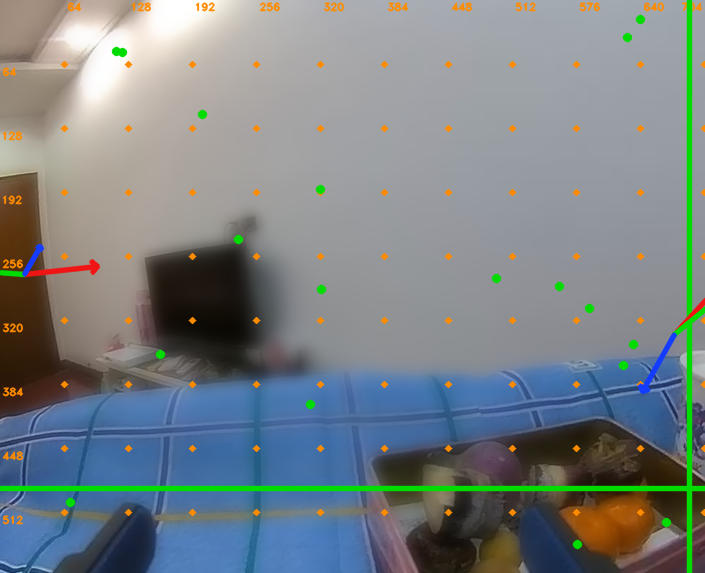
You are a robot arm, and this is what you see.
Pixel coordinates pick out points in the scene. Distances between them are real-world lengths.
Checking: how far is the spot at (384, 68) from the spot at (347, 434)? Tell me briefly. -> Somewhere around 141 cm.
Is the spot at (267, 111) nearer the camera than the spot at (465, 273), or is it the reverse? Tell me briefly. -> the spot at (465, 273)
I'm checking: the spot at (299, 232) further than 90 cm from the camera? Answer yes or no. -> yes
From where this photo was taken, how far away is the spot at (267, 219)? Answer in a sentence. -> The spot at (267, 219) sits about 180 cm away.
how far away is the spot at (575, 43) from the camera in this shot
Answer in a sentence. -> I'd estimate 103 cm.
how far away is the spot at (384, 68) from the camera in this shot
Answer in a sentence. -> It's roughly 141 cm from the lens.
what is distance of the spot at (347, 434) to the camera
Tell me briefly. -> Roughly 33 cm.
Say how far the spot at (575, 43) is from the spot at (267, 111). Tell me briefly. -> Straight line: 122 cm.
